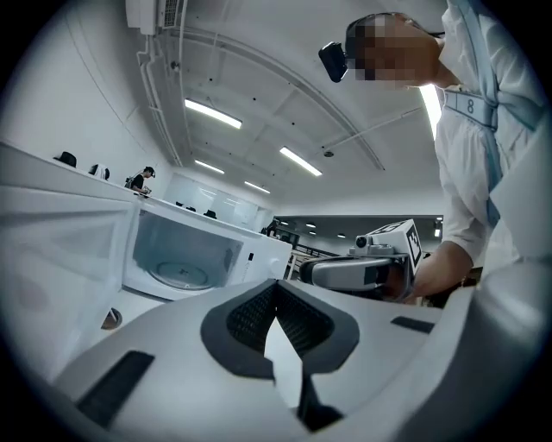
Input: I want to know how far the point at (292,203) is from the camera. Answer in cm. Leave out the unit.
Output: 551.3
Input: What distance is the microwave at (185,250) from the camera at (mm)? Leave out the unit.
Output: 488
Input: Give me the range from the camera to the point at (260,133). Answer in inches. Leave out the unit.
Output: 126.7
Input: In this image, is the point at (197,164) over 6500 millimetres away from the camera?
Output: Nope.
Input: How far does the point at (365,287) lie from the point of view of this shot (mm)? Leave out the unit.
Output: 106
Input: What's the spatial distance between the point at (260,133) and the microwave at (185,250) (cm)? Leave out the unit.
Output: 371.9
